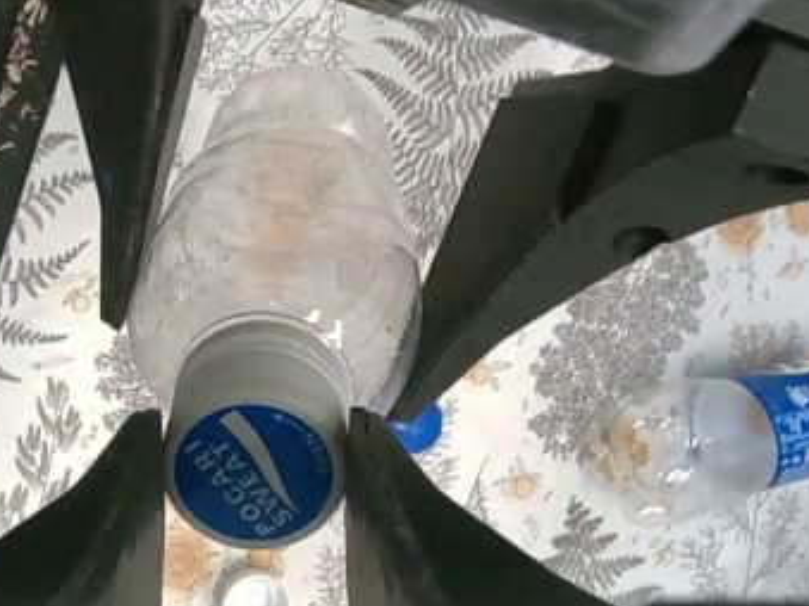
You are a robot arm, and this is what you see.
If the bottle at (690, 444) were pushed a little toward the right edge of the frame, would it get farther from the centre?
A. yes B. no

A

Would the bottle at (690, 444) survive a crop that discards everything to the left of the gripper?
A. yes B. no

A

Gust hitting the white cap at (261, 390) on its outward-facing side: would it move right or left in the photo?
A. right B. left

A

